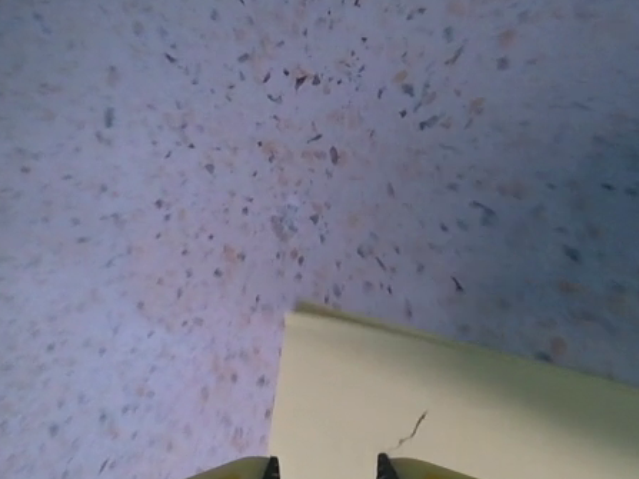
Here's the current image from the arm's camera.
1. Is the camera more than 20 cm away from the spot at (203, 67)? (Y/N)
N.
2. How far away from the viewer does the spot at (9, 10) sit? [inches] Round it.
It's 7 in away.
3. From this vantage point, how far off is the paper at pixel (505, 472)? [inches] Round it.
I'd estimate 4 in.
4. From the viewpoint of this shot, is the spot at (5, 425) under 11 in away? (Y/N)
Y.
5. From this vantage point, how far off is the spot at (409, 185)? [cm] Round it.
Maybe 12 cm.
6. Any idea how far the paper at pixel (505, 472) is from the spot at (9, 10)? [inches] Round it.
Around 7 in.
